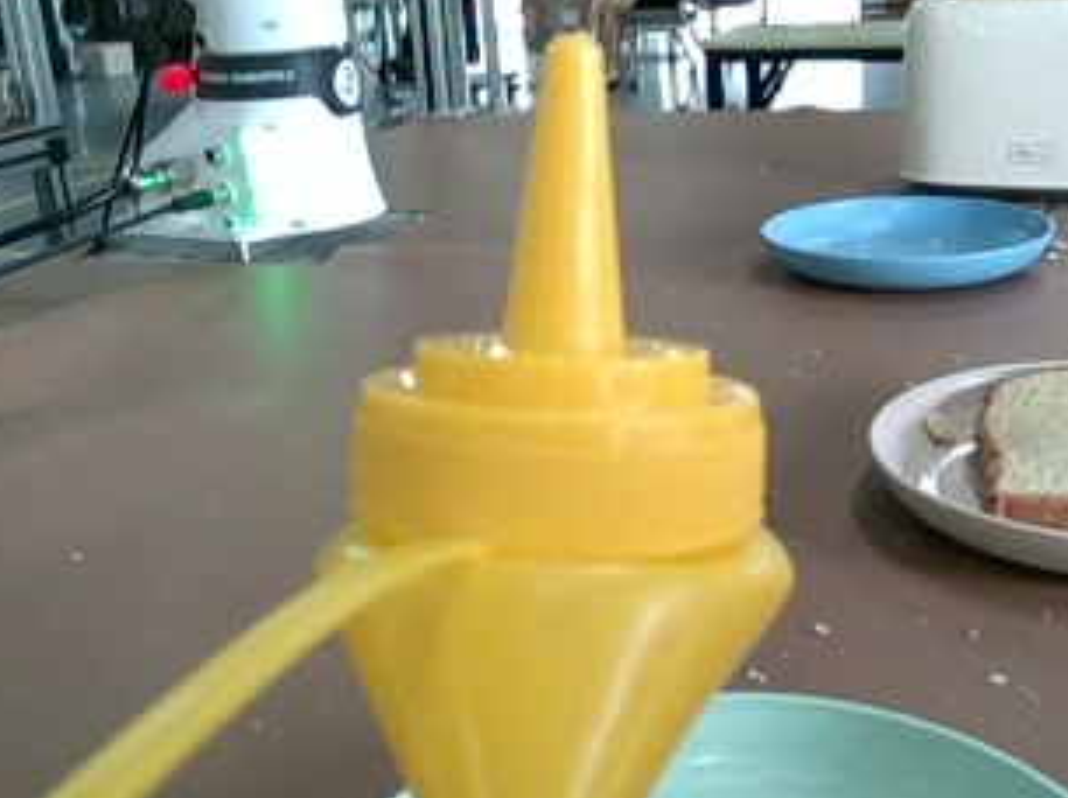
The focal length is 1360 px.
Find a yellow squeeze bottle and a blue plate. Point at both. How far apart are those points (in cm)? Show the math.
Yellow squeeze bottle: at (544, 677), depth ≈ 11.3 cm
Blue plate: at (824, 253), depth ≈ 86.6 cm
Offset across the image ≈ 15.8 cm
Depth offset = 86.6 - 11.3 = 75.3 cm
Total distance = sqrt(offset across the image^2 + depth offset^2) = sqrt(15.8^2 + 75.3^2) = 76.9 cm
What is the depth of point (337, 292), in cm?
93.4
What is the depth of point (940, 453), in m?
0.593
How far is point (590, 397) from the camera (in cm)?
12.0
